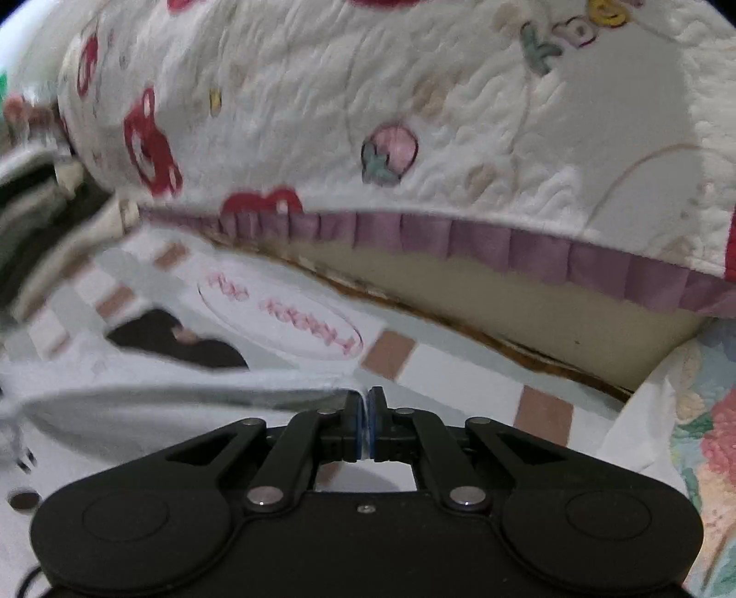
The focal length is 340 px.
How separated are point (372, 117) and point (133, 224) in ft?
1.912

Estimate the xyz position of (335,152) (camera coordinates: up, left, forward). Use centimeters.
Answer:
(19.0, 3.7, 35.7)

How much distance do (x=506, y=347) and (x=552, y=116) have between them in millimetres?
274

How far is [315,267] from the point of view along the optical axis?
1.639 feet

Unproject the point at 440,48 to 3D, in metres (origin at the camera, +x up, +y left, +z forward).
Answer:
(0.242, -0.066, 0.232)

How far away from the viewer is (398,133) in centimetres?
31.0

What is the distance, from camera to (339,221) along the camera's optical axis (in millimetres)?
411

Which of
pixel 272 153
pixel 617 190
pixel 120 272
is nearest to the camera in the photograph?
pixel 617 190

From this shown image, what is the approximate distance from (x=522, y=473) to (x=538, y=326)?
35.0cm

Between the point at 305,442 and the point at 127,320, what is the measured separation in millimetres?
484

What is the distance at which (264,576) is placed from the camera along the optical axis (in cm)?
3.7

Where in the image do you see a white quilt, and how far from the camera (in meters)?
(414,115), 0.288 meters

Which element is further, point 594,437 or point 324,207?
point 324,207

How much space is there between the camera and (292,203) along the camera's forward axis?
43.6 centimetres

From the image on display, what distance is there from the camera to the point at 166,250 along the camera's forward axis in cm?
54.5

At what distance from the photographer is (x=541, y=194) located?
10.36 inches

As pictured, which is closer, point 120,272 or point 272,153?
point 272,153

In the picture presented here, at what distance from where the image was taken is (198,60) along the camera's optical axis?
343 millimetres
